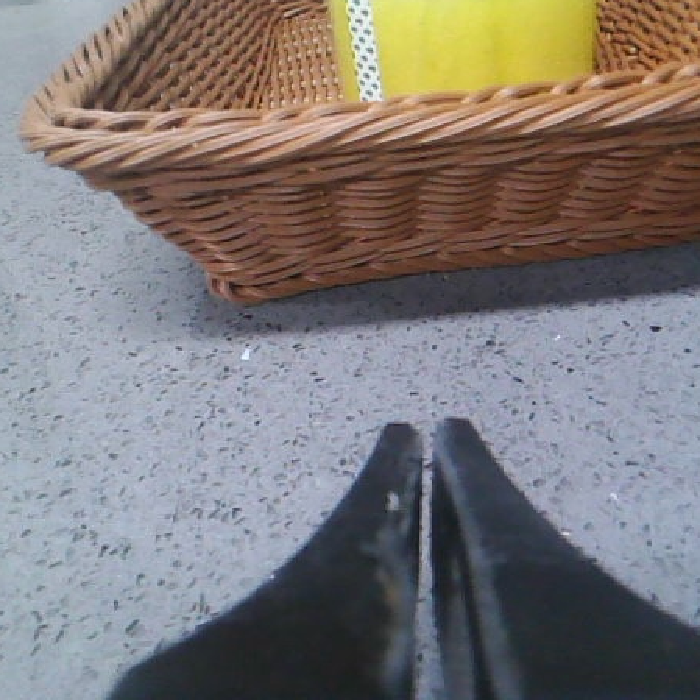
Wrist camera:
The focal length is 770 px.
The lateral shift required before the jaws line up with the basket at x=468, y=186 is 1.4 cm to the right.
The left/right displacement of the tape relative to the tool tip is 1.7 cm to the right.
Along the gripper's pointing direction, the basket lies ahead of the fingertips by 9.8 cm.
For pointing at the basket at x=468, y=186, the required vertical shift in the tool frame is up.
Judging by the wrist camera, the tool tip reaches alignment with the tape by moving up.
